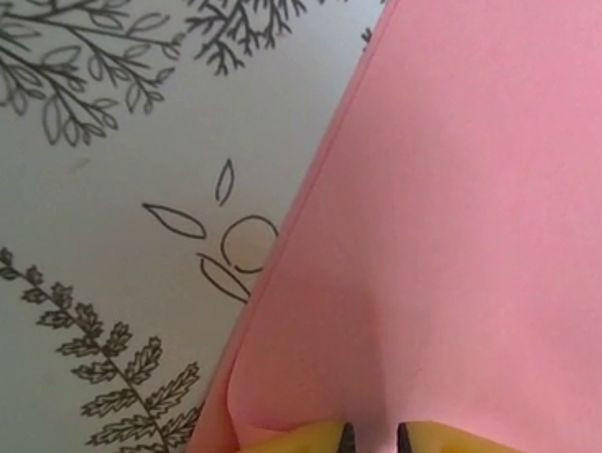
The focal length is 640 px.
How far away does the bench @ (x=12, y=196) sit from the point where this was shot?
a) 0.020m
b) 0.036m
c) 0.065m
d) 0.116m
c) 0.065m

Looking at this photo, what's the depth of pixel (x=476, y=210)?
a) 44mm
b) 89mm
b) 89mm

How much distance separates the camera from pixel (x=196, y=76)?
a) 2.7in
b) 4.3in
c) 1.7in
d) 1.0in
a) 2.7in

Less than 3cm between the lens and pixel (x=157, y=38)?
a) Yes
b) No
b) No

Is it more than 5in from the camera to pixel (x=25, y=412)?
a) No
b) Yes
a) No

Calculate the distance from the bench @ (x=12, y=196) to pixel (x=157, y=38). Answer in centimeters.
2.1cm.

